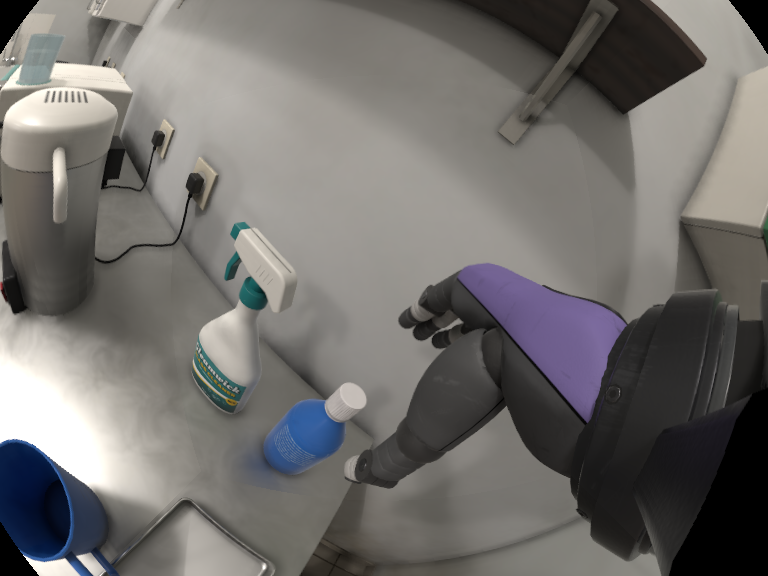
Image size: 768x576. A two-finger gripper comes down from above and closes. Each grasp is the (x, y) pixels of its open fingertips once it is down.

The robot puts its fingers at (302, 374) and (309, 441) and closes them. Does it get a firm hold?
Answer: No

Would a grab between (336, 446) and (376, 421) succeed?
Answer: No

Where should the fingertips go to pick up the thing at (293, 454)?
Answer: [[315, 387], [350, 437]]

